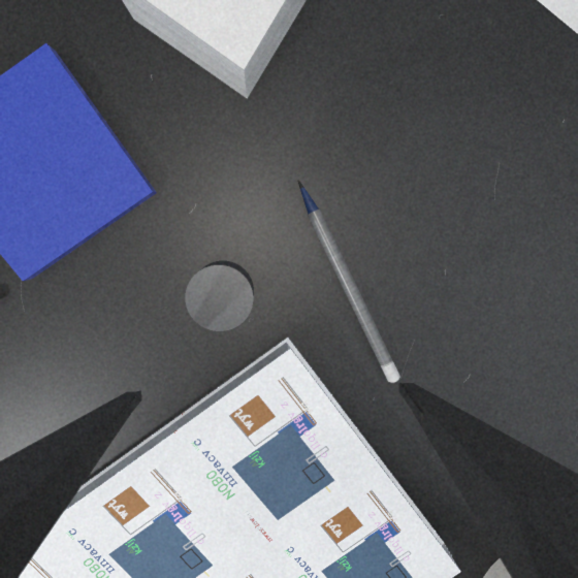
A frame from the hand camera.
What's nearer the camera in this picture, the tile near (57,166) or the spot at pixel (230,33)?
spot at pixel (230,33)
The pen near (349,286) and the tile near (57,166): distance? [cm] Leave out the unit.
15
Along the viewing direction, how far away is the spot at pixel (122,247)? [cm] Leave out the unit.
20
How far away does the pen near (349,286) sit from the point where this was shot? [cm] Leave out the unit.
20
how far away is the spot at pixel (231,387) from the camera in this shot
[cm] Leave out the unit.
20
